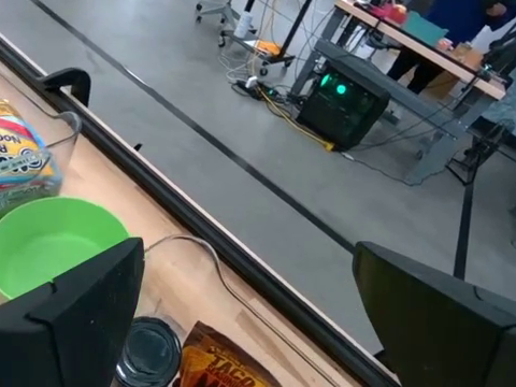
Input: The dark snack packet at pixel (216, 366) and the dark round lid at pixel (147, 367): which one is farther from the gripper's fingertips?
Output: the dark snack packet
Input: Assess: does a 9.1cm forward motion of the gripper take the fingertips past the green bowl at pixel (59, 229)?
Output: no
Input: In the image, should the dark round lid at pixel (147, 367) move up or down to reach the green bowl at pixel (59, 229)?
Output: up
Input: On which side of the gripper's jaws does the green bowl at pixel (59, 229) appear in the photo, left or right?
Output: left
